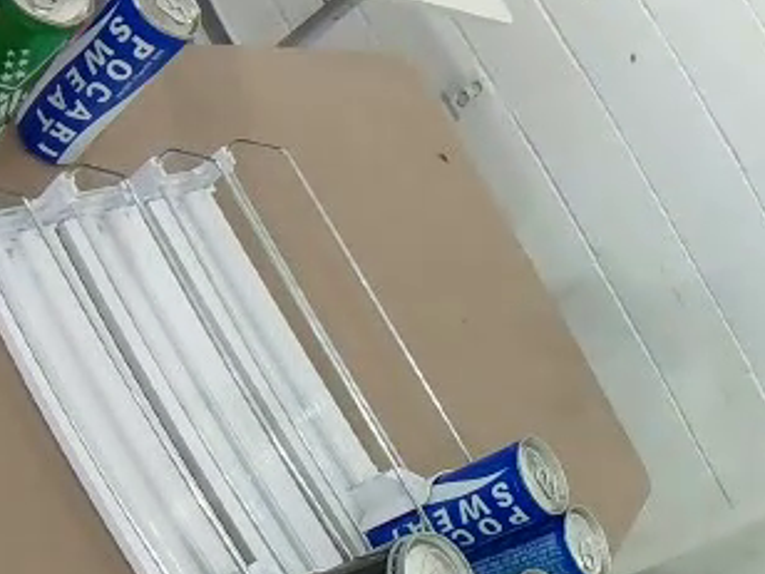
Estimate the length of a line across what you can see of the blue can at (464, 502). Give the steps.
True span ≈ 5.2 cm
Opposite edges: (450, 469), (483, 547)
Apparent span = √((483 - 450)² + (547 - 469)²) = 85 px
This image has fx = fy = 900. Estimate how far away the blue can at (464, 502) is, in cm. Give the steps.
Depth = focal length · true span / apparent span = 900 · 5.2 / 85 = 55.1 cm
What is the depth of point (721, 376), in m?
1.894
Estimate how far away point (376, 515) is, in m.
0.588
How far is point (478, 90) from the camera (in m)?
1.940
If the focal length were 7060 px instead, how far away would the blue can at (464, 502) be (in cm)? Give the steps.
Depth = focal length · true span / apparent span = 7060 · 5.2 / 85 = 431.9 cm
